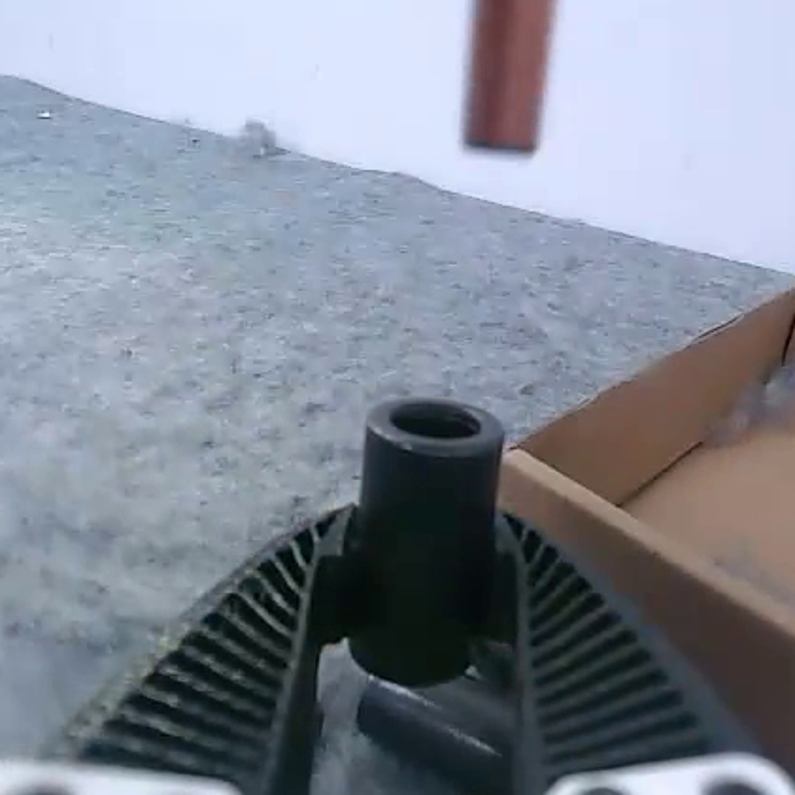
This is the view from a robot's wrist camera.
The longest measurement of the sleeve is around 38 millimetres.
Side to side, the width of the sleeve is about 19 millimetres.
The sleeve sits 108 millimetres from the camera.
